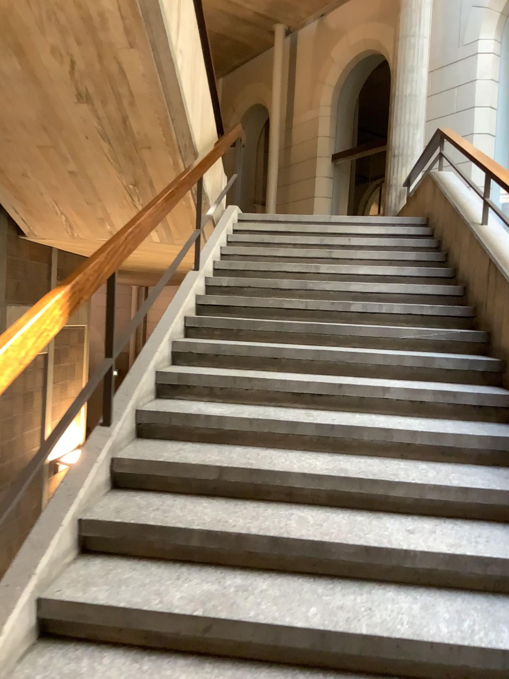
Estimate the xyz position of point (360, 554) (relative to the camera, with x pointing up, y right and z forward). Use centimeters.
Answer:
(-80, 39, 204)

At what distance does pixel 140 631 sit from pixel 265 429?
1.14 m

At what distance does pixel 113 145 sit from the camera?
4.77 metres

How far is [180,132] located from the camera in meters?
4.55

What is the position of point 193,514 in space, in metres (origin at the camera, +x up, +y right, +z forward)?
(-0.72, -0.24, 2.22)

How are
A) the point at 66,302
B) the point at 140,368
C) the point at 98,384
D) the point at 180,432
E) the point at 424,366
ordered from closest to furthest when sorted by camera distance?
the point at 66,302 < the point at 98,384 < the point at 180,432 < the point at 140,368 < the point at 424,366

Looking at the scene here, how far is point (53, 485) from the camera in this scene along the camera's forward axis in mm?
2129

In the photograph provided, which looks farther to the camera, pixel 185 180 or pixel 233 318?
pixel 233 318

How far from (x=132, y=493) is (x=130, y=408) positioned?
1.52 ft

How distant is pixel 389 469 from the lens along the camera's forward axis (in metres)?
2.46

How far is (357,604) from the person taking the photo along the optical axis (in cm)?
188

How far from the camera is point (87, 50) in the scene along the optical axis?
12.9 ft

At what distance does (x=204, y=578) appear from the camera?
78.9 inches

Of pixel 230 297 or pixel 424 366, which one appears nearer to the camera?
pixel 424 366

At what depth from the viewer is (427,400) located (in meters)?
2.97

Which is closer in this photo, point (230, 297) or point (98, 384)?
point (98, 384)

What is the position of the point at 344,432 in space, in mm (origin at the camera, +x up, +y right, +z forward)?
(-484, 441, 2721)

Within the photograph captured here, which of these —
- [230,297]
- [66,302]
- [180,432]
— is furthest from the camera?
[230,297]

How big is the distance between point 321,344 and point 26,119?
3.07m

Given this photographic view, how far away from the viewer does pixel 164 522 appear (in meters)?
2.14

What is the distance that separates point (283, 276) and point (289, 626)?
9.90ft

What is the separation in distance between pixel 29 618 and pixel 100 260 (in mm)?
1358

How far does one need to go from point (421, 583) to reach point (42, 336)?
159 cm
